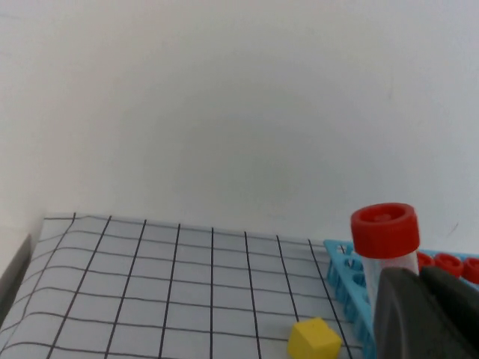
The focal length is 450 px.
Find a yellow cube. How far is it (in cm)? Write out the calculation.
Position in the image: (313, 340)
Edge pixels: (289, 338), (341, 338)
Apparent span = 341 − 289 = 52 px
Physical span ≈ 5.3 cm
Distance = focal length × physical span / apparent span = 450 × 5.3 / 52 = 45.9 cm
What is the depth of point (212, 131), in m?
0.64
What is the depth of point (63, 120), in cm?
62.3
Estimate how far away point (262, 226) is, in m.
0.71
